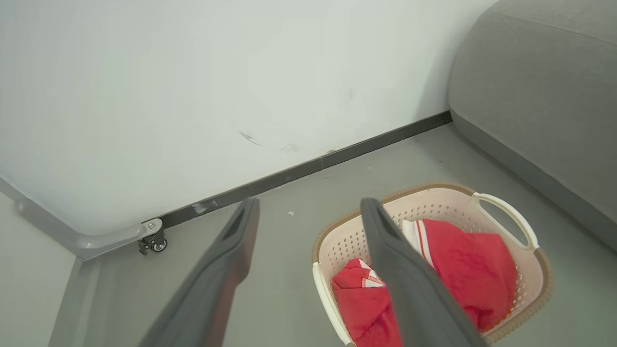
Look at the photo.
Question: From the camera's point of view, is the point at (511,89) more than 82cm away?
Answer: nope

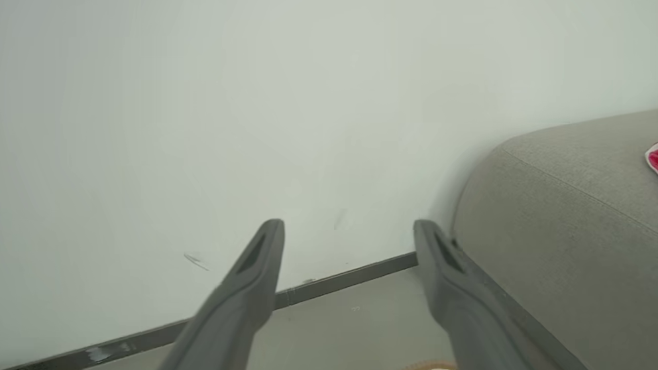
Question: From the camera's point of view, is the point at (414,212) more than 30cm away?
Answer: yep

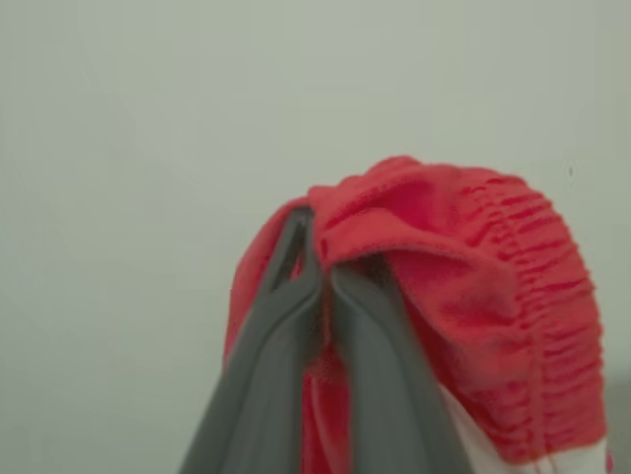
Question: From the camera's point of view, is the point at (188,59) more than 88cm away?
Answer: nope

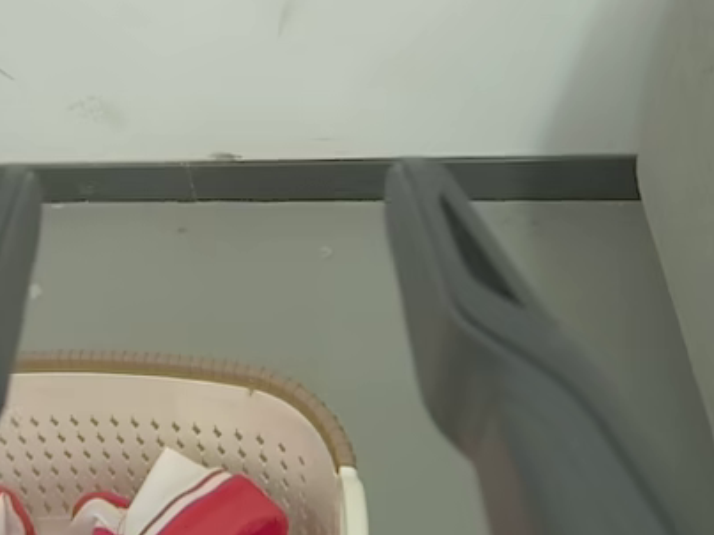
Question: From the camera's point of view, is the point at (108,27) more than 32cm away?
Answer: yep

